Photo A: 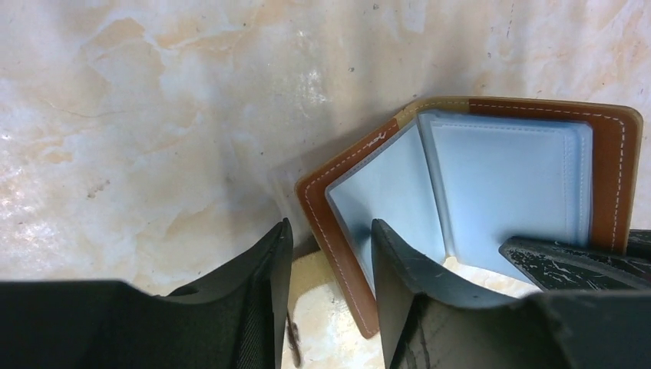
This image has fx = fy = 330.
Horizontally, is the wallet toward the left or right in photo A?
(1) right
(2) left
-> 1
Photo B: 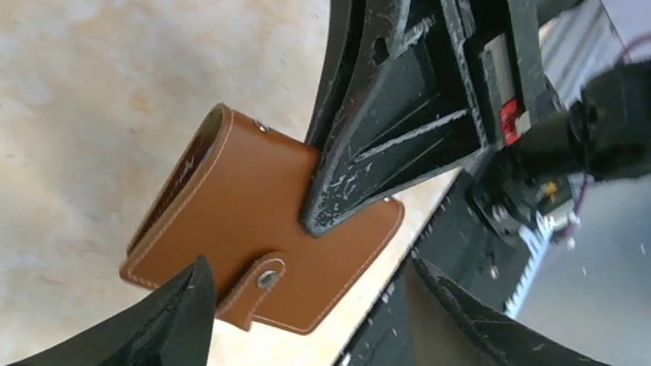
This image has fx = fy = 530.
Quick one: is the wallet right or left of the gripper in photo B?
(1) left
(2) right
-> 1
